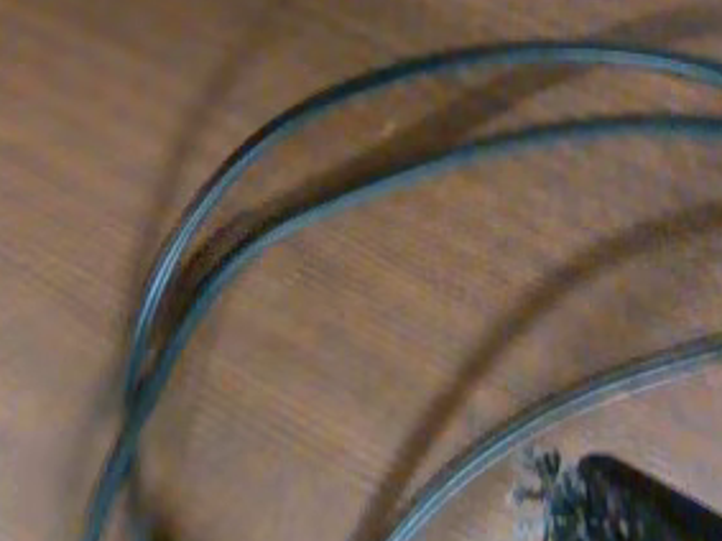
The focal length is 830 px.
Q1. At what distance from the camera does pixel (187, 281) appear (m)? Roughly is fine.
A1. 0.15 m

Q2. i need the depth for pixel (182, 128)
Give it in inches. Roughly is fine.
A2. 6 in

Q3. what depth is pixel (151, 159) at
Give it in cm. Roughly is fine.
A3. 15 cm

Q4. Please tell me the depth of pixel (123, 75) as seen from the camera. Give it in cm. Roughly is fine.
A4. 15 cm

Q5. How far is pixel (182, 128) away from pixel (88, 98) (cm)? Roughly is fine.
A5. 2 cm

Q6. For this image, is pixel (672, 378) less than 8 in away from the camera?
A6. Yes

